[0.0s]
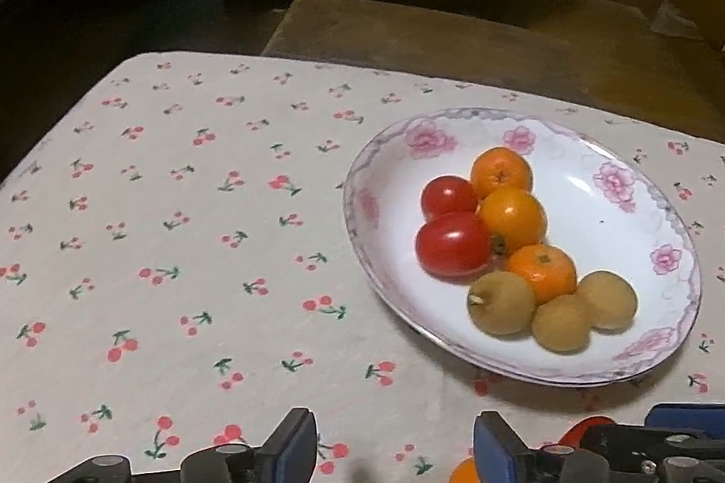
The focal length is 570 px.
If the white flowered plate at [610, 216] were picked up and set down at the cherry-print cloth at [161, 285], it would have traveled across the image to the left.
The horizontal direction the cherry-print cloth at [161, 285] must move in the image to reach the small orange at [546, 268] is right.
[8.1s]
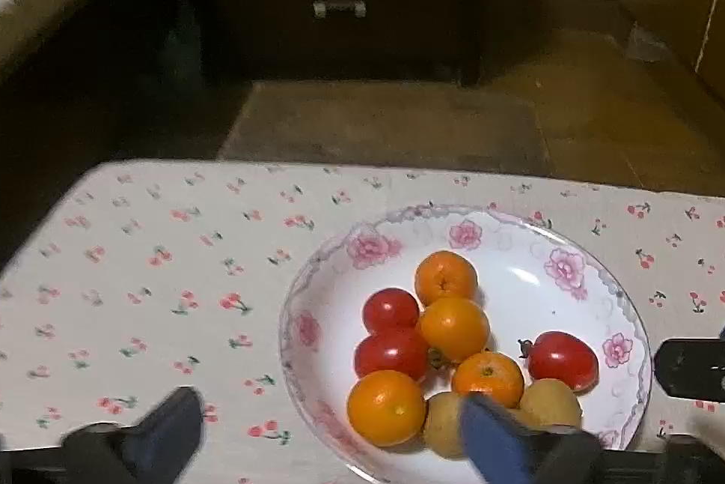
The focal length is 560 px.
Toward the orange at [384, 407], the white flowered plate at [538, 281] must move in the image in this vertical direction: down.
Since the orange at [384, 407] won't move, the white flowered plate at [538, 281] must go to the left in the image to meet it.
